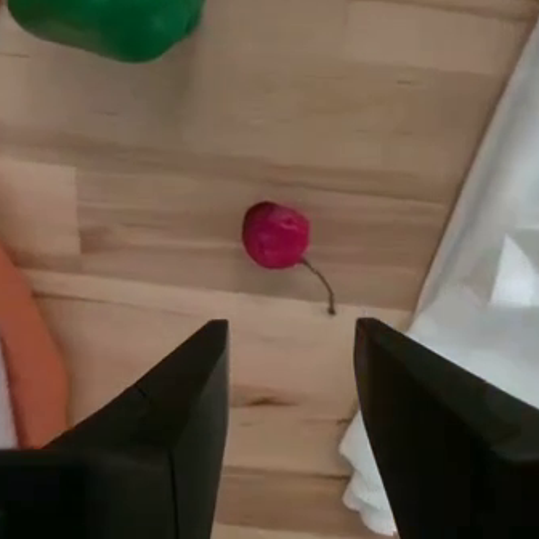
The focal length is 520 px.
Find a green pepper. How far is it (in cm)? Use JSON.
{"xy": [116, 8], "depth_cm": 12.6}
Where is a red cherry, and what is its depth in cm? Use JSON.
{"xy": [276, 226], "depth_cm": 17.5}
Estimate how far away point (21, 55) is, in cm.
17.2
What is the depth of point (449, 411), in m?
0.07
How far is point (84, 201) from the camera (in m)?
0.19
